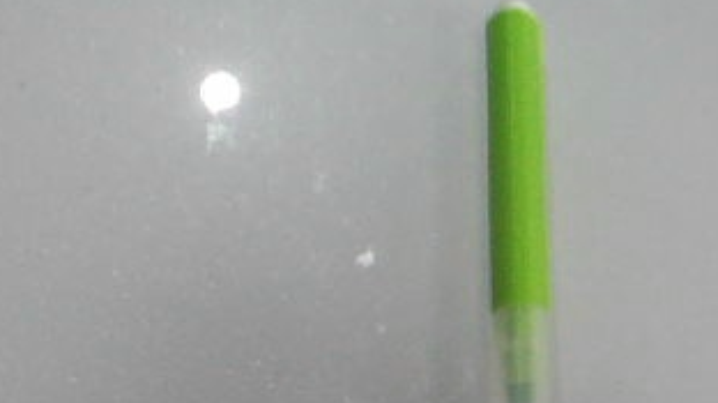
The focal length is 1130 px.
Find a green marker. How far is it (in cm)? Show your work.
Location: (516, 40)
Endpoints: (492, 229), (549, 227)
Apparent size = √((549 - 492)² + (229 - 227)²) = 57 px
Physical size ≈ 1.6 cm
Depth = focal length · physical size / apparent size = 1130 · 1.6 / 57 = 31.7 cm
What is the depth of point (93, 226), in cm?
31.6
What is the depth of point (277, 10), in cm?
34.6
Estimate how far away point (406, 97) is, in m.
0.335
